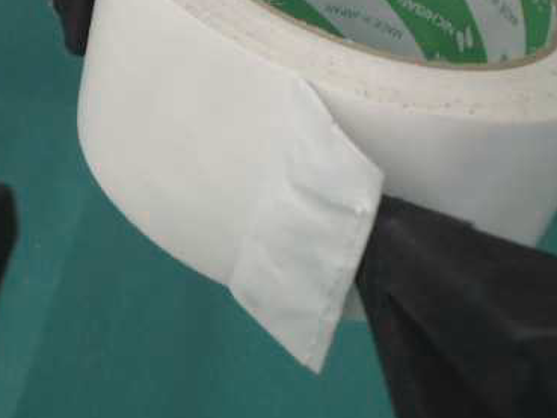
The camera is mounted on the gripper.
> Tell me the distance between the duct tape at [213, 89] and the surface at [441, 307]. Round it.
5 centimetres
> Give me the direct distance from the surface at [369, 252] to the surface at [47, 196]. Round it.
24 centimetres
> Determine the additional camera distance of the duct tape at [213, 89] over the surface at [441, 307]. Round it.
2 centimetres
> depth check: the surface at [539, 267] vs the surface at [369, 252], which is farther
the surface at [369, 252]
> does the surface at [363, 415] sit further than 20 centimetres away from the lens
yes
